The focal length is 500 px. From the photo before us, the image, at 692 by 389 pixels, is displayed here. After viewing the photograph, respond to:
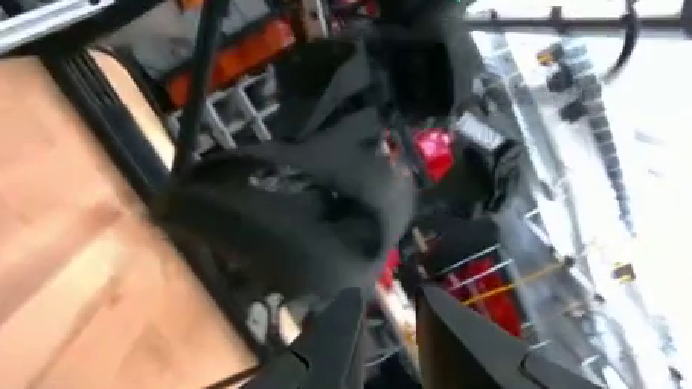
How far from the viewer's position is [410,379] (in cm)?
280.8

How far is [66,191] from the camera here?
1.491ft

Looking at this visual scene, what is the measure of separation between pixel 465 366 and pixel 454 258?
4293 millimetres

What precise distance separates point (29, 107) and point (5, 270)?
190 mm

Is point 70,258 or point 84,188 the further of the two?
point 84,188

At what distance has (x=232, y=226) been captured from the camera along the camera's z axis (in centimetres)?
20.8

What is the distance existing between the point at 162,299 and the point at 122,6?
0.30 metres

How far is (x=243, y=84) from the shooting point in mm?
2106

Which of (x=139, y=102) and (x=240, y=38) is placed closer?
(x=139, y=102)

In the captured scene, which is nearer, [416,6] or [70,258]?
[416,6]

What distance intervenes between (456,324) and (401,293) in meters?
2.62

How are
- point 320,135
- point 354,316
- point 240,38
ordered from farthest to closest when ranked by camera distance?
point 240,38
point 320,135
point 354,316

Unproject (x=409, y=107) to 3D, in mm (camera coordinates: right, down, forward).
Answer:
(43, -58, 334)

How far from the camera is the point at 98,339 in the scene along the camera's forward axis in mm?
396

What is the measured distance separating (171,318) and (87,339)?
0.12 m

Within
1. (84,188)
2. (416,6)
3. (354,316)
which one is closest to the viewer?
(354,316)

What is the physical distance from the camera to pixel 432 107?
1.074 ft

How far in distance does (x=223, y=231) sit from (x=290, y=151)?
0.06 metres

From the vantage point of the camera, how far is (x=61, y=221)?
1.405ft

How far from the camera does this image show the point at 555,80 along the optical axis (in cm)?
382.5

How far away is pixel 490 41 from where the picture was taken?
13.750 ft

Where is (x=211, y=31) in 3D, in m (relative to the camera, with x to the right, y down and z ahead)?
(-0.141, -0.170, 0.518)

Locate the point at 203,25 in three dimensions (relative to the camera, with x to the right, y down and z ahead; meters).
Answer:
(-0.148, -0.175, 0.515)
